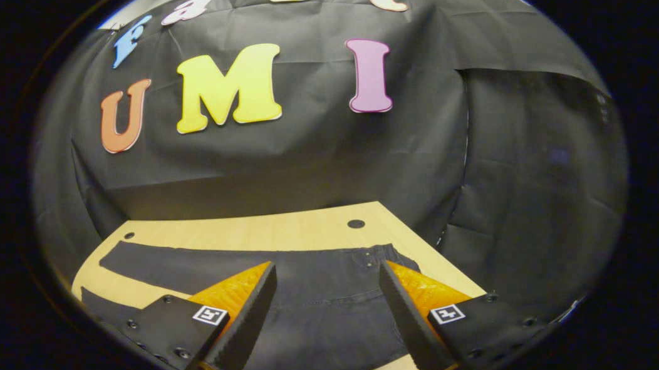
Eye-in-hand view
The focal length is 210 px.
Q1. does the jeans at [326, 303] sit further than 20 centimetres away from the lens
A1. Yes.

Q2. Which sits closer to the camera, the point at [452, 76] or the waist at [386, 255], in this frame? Reply in plain English.
A2. The nearer one is the waist at [386, 255].

Q3. Between the point at [247, 245] and the point at [229, 180], which is at greater depth? Reply in plain English.
A3. It's the point at [229, 180].

Q4. what depth is the point at [485, 134] at
Answer in centimetres. Reply in plain English.
A4. Depth: 62.4 centimetres.

Q5. How much is the distance from the waist at [386, 255] to the jeans at [326, 303], in centimetres? Reply in plain English.
A5. About 18.5 centimetres apart.

